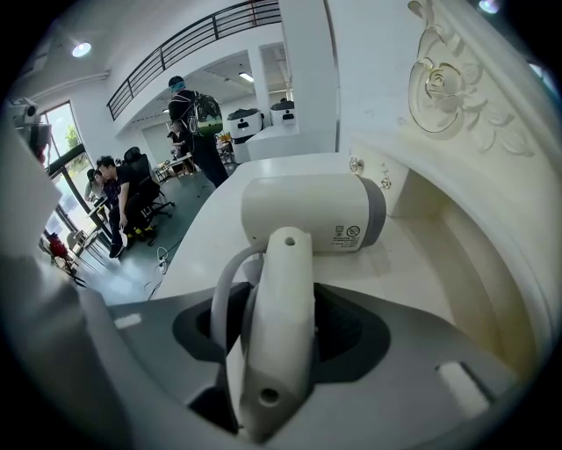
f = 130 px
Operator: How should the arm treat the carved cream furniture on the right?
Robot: Keep the gripper clear of the raised carving so it doesn't get chipped or scratched.
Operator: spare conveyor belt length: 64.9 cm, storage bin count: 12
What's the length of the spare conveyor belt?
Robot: 64.9 cm
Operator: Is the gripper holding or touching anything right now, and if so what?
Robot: a white cylindrical device
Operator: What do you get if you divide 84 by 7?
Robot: 84 divided by 7 is 12.
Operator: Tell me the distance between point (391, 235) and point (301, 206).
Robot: ~5.2 inches
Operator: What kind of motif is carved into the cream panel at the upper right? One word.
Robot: floral
